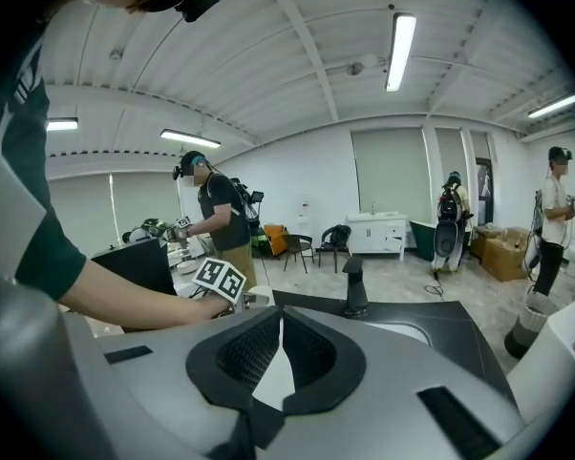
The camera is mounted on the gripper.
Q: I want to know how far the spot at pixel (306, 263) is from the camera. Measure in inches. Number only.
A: 103.9
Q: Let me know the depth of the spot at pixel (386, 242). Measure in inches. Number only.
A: 85.2
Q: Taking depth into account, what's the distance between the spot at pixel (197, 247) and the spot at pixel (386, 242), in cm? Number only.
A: 440.2
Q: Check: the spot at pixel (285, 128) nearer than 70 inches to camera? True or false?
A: False
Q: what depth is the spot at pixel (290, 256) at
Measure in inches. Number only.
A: 123.1
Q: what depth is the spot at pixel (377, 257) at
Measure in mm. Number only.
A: 2400
